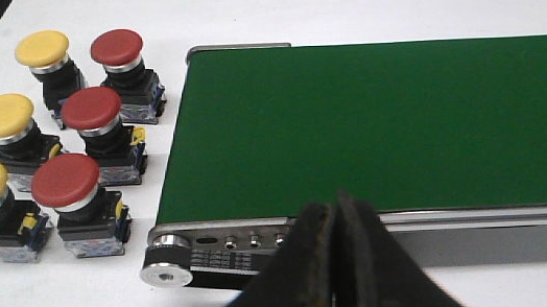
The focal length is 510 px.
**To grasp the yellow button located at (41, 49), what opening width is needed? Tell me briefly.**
3.7 centimeters wide.

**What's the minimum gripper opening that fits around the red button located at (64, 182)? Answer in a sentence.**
I'd put it at 3.7 centimeters.

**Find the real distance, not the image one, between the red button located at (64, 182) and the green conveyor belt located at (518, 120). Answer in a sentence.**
I get 28.5 centimeters.

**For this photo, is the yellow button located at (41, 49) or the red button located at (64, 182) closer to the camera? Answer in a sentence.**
The red button sits closer.

